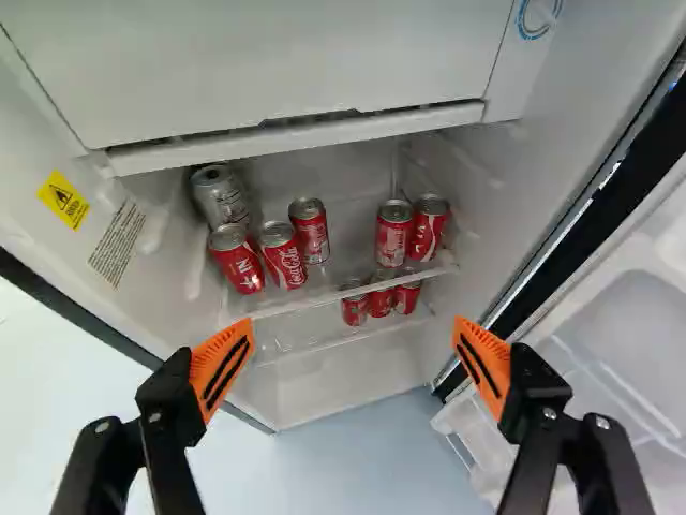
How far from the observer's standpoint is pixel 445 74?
0.700 feet

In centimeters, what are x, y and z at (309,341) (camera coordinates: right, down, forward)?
(-8.8, 14.7, 51.1)

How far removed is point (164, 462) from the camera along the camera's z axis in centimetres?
8.7

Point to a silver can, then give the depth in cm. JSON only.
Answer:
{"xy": [220, 196], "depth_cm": 34.5}

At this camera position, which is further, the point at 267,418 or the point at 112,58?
the point at 267,418

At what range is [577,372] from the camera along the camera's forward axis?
9.13 inches

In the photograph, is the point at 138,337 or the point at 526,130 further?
the point at 526,130

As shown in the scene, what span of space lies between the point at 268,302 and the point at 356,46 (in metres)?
0.343

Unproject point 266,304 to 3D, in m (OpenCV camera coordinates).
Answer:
(-0.139, 0.057, 0.409)

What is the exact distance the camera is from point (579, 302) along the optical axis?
209 millimetres

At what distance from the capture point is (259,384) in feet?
1.682

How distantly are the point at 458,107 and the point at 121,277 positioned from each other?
332mm

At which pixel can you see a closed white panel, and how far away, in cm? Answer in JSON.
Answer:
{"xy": [288, 65], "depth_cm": 17.8}

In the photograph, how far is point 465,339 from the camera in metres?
0.161

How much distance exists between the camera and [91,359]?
75.2 centimetres

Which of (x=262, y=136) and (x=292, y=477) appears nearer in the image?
(x=262, y=136)

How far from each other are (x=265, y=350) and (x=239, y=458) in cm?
33.8

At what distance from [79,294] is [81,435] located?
0.408ft

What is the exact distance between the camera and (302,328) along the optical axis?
510 millimetres
